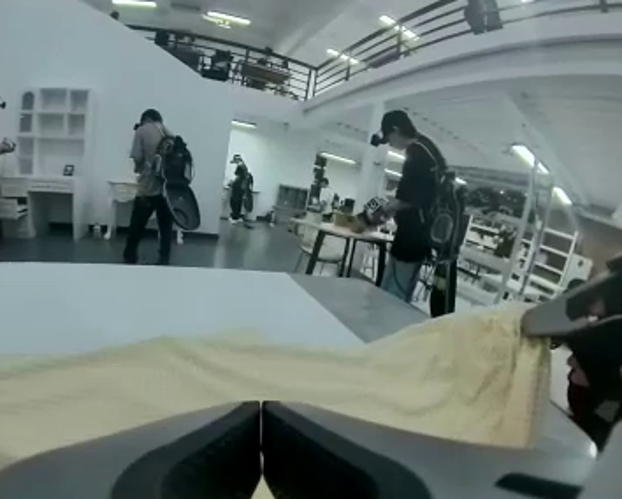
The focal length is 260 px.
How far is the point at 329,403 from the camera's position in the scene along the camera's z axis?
0.878 feet

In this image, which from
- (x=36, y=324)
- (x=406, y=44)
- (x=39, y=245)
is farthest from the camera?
(x=406, y=44)

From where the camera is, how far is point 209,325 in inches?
14.22

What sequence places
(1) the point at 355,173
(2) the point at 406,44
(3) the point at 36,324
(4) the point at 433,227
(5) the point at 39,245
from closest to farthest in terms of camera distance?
1. (3) the point at 36,324
2. (4) the point at 433,227
3. (5) the point at 39,245
4. (2) the point at 406,44
5. (1) the point at 355,173

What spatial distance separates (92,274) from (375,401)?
20.51 inches

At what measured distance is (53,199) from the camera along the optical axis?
2.511 m

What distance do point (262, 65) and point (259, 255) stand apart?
398.4cm

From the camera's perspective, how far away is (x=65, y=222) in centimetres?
269.5

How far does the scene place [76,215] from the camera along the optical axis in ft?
7.898

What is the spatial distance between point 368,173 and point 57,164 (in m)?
4.170

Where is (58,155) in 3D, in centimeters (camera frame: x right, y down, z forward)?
(-315.1, -129.5, 237.5)

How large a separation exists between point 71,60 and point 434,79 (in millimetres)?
4377

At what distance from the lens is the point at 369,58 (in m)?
3.912

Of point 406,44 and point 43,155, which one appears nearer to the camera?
point 43,155

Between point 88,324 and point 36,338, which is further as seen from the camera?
point 88,324

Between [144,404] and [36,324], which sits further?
[36,324]

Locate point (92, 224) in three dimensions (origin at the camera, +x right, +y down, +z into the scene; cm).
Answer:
(-289.5, -38.9, 280.3)

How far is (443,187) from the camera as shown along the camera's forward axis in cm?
133.1

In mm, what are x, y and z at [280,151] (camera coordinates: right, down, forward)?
(-630, -2152, 5643)

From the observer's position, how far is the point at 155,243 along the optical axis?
9.676 feet

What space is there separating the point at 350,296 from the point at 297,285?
0.125m

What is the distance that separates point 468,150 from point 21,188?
281.46 inches

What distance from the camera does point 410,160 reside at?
141.2 cm
